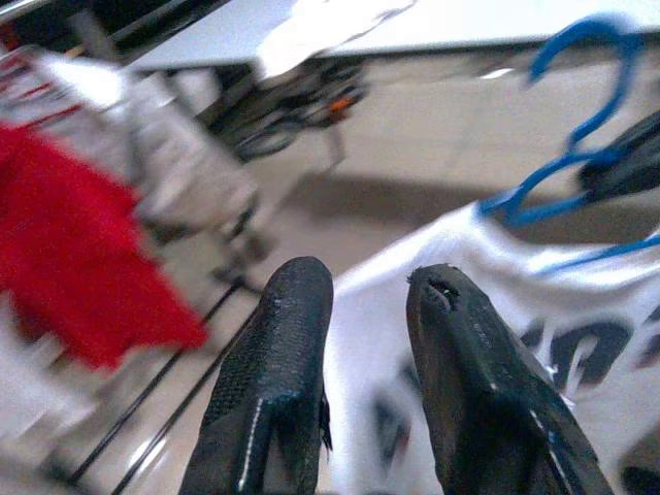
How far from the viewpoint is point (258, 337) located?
0.222ft

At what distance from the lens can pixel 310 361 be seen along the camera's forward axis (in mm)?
65

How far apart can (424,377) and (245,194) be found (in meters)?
0.905

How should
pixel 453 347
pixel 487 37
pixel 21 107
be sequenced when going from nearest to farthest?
pixel 453 347, pixel 487 37, pixel 21 107

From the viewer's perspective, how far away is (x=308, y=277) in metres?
0.085

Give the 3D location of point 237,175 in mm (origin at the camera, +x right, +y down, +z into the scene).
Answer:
(-209, -154, 916)

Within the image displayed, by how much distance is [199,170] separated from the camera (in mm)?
863

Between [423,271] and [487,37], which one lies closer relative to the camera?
[423,271]

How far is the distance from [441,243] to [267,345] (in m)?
0.231

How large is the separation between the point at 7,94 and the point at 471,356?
0.940 m

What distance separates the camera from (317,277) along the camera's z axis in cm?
8.7

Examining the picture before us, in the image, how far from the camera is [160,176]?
848 mm

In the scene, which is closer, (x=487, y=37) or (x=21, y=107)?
(x=487, y=37)

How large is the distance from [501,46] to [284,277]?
602 mm

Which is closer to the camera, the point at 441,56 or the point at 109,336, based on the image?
the point at 441,56

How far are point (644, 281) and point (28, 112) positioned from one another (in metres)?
0.941

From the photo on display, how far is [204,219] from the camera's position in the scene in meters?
0.944

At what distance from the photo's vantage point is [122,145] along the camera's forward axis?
81.5 centimetres

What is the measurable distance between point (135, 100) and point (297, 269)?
770 mm

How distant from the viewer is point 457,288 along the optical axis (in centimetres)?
8.0

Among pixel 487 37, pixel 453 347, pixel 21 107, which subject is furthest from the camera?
pixel 21 107

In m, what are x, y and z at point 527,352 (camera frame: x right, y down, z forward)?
(0.032, 0.018, 0.068)

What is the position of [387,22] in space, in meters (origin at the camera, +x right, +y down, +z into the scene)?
(0.093, -0.382, 0.708)
